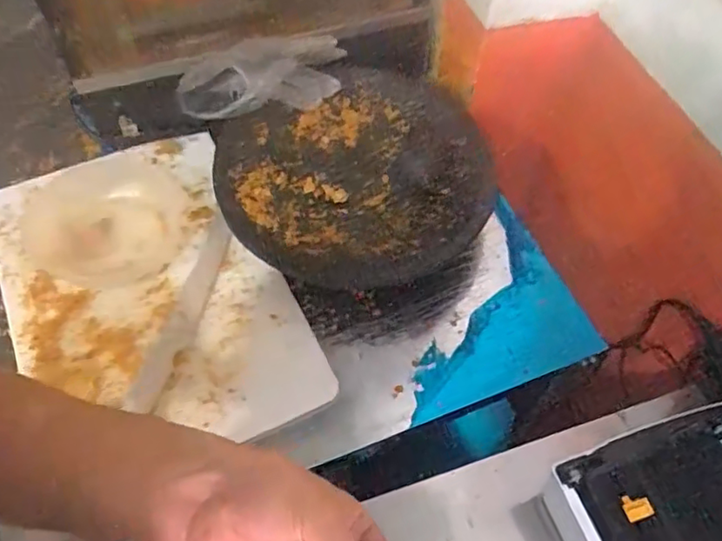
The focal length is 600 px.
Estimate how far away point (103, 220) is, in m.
0.727
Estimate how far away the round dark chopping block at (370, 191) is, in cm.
76.1
